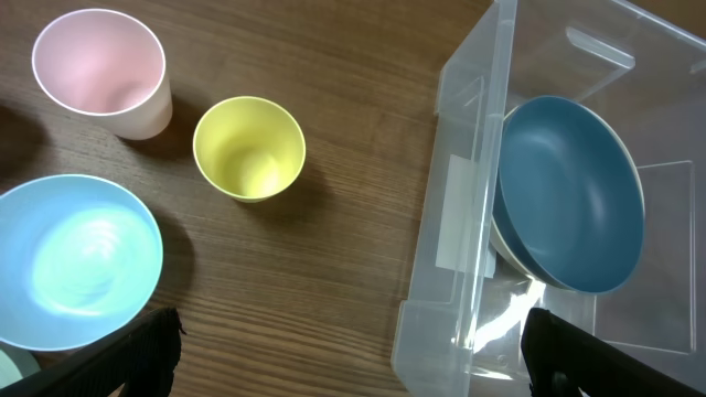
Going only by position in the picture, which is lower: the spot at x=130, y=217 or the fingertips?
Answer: The fingertips
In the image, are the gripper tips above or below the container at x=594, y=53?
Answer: Below
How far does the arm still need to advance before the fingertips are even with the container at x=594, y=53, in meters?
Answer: Roughly 0.262 m
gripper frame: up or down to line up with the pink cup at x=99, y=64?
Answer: Up
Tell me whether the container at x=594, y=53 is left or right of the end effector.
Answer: Right
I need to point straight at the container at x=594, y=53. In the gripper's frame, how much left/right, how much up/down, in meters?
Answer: Right 0.208 m, up 0.051 m
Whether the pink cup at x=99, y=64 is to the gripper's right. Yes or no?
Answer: No
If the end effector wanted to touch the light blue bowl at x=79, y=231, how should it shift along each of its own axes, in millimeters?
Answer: Left 219 mm, down 75 mm, forward 172 mm
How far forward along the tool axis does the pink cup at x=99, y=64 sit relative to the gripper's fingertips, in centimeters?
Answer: Roughly 22.5 cm
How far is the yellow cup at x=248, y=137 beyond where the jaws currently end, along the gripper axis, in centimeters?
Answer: Roughly 23.2 cm
